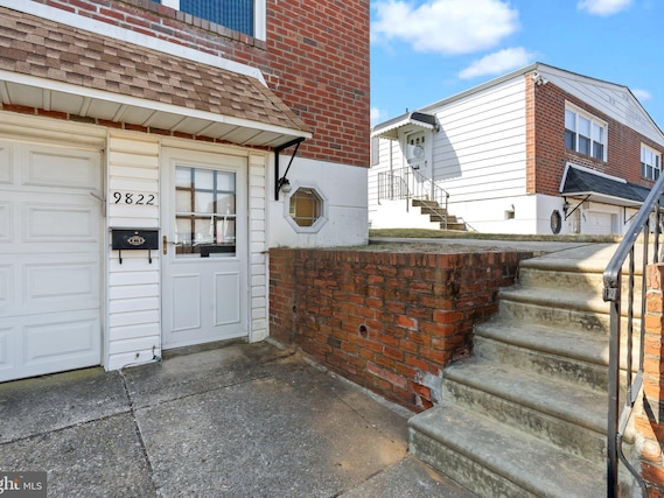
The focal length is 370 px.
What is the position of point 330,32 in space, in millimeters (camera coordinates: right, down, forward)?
(-14, -2822, 4771)

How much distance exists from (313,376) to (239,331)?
1.33 meters

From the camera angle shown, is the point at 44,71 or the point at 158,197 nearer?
the point at 44,71

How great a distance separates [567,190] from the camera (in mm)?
8773

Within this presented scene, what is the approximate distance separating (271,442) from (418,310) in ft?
4.09

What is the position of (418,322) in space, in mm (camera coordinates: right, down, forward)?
(587, 499, 2478)

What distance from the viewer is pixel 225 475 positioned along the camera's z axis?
199 centimetres

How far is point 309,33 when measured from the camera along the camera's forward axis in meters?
4.62

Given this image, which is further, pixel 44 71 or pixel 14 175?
pixel 14 175

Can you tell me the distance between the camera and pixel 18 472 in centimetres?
201

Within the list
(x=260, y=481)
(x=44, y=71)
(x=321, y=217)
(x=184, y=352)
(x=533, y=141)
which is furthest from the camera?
(x=533, y=141)

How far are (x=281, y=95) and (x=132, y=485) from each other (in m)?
3.98

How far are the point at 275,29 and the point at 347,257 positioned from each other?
3.08m

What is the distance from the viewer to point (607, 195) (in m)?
8.94

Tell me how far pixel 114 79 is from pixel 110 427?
8.44 feet

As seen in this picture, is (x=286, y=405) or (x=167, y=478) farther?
(x=286, y=405)

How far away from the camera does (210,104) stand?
331 cm

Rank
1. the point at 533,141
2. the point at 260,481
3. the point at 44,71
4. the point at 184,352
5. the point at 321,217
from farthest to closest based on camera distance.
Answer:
1. the point at 533,141
2. the point at 321,217
3. the point at 184,352
4. the point at 44,71
5. the point at 260,481

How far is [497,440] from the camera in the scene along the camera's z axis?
190cm

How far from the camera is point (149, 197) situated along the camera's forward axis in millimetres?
3598

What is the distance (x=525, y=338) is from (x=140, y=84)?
346 centimetres

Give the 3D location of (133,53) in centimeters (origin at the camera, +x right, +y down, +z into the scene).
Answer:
(-181, -179, 340)

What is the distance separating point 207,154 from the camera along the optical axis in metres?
3.99
